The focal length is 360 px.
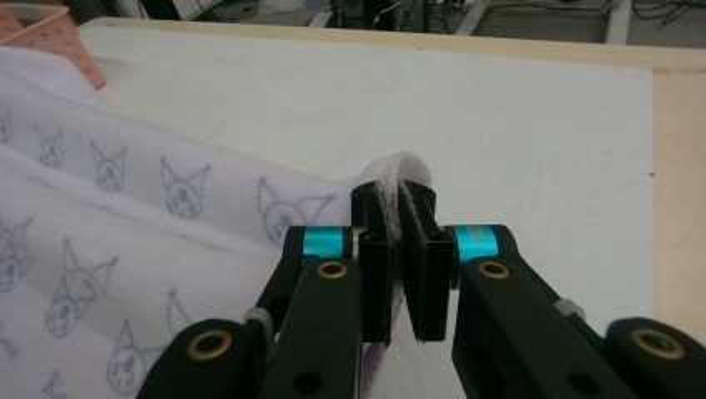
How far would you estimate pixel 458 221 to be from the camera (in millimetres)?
219

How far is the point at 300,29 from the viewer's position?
1.544ft

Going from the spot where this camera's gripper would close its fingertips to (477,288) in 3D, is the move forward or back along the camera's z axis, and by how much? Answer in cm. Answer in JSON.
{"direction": "back", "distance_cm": 4.7}

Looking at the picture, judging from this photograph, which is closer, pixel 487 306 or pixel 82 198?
pixel 487 306

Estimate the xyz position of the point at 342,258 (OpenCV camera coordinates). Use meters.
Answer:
(-0.002, 0.012, 0.075)

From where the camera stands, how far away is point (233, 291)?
0.479 feet

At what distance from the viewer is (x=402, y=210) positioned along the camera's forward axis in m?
0.098

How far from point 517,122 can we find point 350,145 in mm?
127

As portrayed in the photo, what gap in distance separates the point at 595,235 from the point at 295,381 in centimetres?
20.9

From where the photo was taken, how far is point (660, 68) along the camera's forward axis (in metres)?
0.314

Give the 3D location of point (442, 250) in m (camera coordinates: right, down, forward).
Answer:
(0.019, 0.011, 0.077)

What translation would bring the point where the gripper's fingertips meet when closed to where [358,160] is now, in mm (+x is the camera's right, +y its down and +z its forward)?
(-4, -35, 159)

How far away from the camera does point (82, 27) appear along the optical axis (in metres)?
0.610

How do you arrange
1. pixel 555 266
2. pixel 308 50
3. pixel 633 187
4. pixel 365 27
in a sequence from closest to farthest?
pixel 555 266
pixel 633 187
pixel 308 50
pixel 365 27

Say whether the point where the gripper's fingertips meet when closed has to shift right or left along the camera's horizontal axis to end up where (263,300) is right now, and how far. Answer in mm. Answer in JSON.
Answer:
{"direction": "left", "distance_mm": 26}

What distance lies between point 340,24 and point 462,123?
154.5cm

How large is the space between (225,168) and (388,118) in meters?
0.165

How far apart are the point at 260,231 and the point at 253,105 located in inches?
8.54

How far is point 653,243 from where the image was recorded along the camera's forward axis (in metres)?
0.191

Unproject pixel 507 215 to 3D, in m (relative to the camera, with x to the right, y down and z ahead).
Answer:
(0.093, 0.010, 0.218)

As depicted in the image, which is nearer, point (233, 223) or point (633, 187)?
point (233, 223)

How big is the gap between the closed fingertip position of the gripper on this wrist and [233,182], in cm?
8.5

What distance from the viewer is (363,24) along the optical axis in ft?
5.120

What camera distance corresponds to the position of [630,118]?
0.255 meters

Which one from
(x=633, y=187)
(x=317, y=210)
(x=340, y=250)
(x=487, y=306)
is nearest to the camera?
(x=487, y=306)

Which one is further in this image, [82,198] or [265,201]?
[82,198]

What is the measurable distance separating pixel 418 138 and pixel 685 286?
179mm
